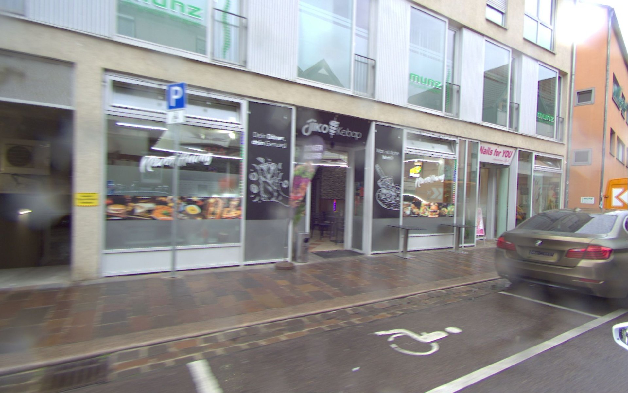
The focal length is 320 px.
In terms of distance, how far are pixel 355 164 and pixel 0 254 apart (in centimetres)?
1204

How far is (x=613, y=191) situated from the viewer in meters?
8.59

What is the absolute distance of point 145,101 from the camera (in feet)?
18.6

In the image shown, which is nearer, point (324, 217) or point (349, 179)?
point (349, 179)

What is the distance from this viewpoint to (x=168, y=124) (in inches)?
208

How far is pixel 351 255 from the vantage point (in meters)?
7.84

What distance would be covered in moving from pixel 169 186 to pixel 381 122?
5.13 meters

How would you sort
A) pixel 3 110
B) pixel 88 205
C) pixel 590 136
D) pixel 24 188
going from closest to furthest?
pixel 88 205
pixel 3 110
pixel 24 188
pixel 590 136

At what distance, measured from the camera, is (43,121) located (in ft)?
32.6

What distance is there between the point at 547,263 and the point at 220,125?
5.89m

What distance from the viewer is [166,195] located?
18.3 feet

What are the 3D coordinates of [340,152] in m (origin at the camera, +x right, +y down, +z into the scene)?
(0.96, -1.76, 12.69)

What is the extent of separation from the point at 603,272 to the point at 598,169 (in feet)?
48.4

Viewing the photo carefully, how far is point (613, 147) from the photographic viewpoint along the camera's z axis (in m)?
20.8

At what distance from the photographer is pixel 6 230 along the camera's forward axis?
11135 mm

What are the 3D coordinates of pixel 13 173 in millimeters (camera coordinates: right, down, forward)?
(-9060, -729, 9627)

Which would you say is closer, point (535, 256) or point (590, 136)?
point (535, 256)

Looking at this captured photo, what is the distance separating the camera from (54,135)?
10.1 meters

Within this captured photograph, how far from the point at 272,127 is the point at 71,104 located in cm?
325

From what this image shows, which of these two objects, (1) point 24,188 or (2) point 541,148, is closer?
(1) point 24,188

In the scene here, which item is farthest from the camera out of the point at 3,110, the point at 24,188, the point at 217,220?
the point at 24,188

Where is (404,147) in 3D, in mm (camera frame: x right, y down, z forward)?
(2317, -1283, 8447)

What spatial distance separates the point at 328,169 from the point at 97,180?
8705 mm
